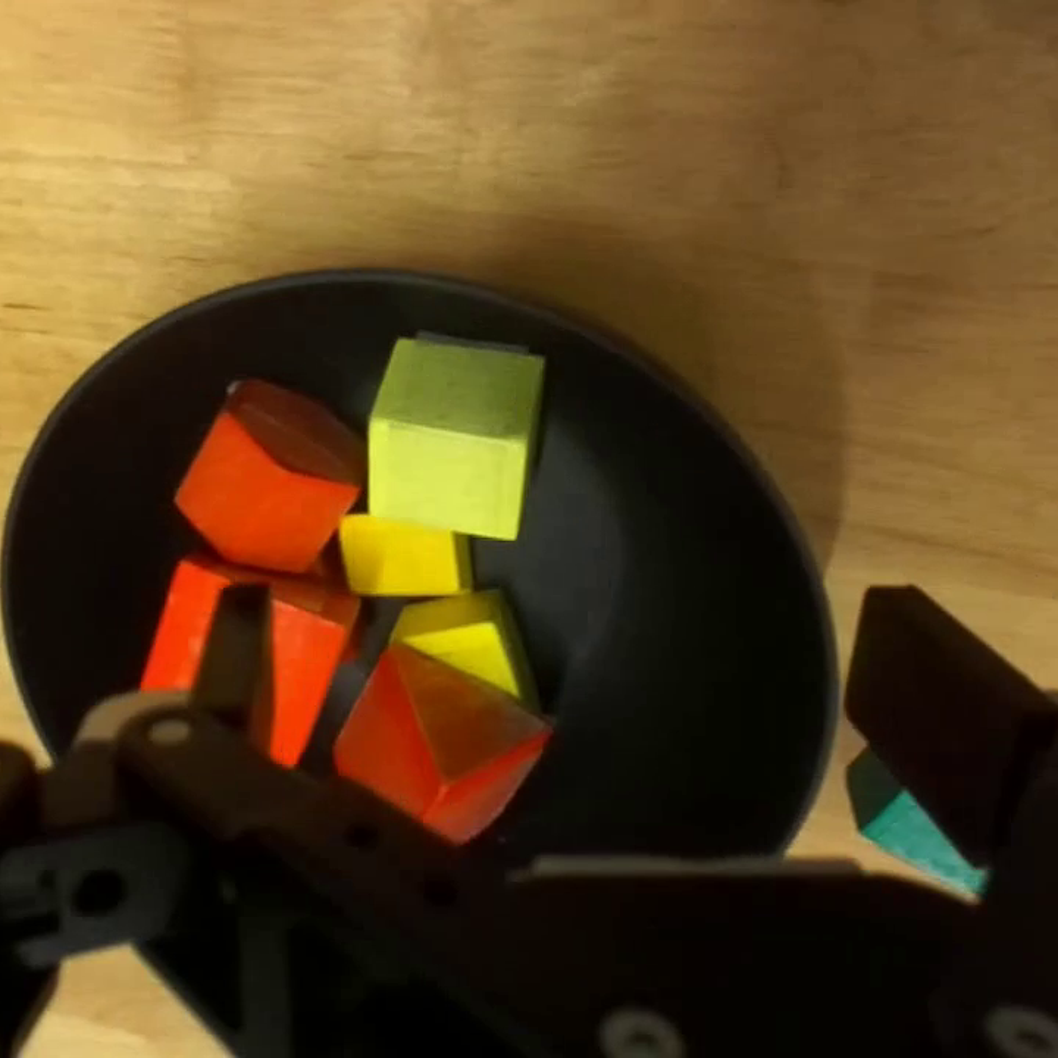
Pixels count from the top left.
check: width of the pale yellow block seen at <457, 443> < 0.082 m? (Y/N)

Y

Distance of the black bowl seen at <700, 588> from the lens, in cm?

approximately 24.2 cm

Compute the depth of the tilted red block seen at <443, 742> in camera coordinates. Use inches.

approximately 9.5 in

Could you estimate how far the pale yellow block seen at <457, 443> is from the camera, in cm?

approximately 21.9 cm

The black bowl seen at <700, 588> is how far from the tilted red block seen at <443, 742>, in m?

approximately 0.067 m

